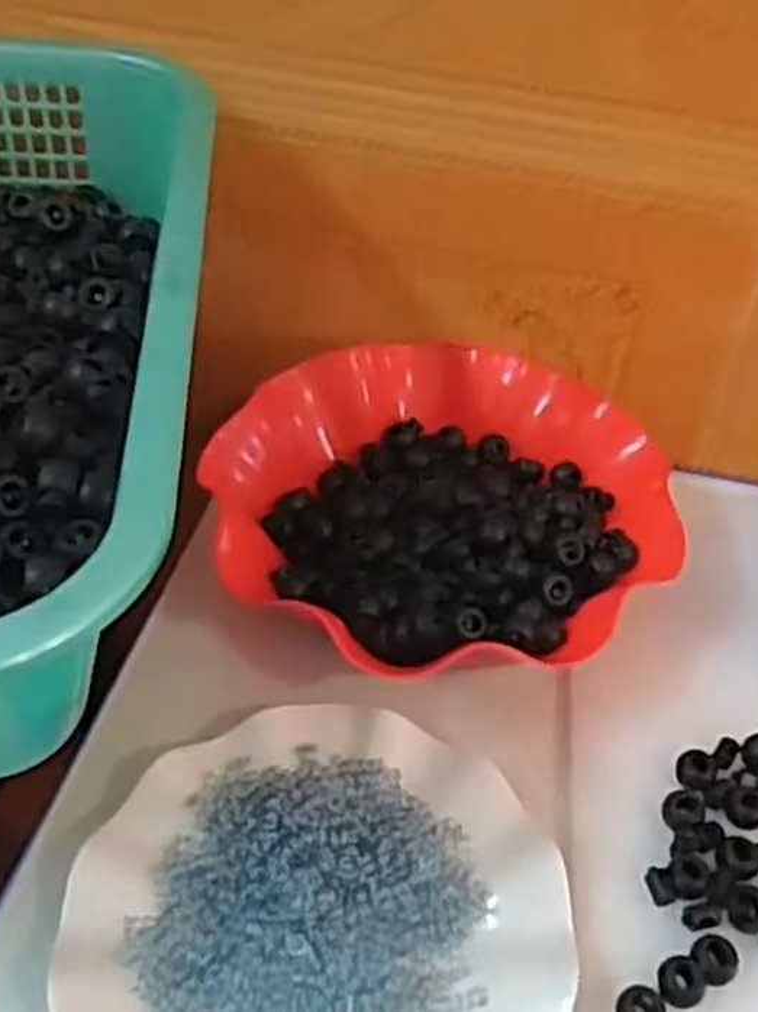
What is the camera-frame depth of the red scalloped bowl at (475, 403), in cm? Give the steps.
Edges: (216, 519), (682, 519)
True size across the line of sight ≈ 23.4 cm
Size in pixels = 682 - 216 = 466 px
Focal length ≈ 1040 px
Depth = focal length × true size / size in pixels = 1040 × 23.4 / 466 = 52.2 cm
